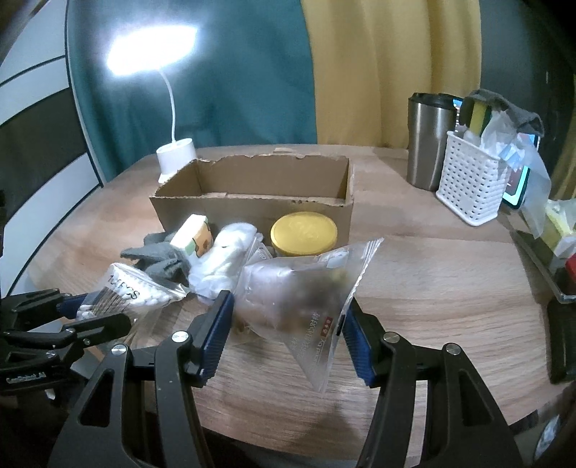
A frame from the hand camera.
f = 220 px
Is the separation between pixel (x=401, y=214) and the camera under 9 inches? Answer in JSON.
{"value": false}
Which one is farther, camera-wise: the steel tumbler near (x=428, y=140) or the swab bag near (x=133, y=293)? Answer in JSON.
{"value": "steel tumbler"}
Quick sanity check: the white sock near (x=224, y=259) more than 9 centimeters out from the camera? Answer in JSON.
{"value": true}
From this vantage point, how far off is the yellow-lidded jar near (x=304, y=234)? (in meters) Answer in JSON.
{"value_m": 0.185}
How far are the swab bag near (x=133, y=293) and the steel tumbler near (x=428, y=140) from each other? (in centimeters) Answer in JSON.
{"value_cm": 41.1}
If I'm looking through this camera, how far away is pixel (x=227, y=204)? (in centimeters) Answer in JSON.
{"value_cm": 22.0}
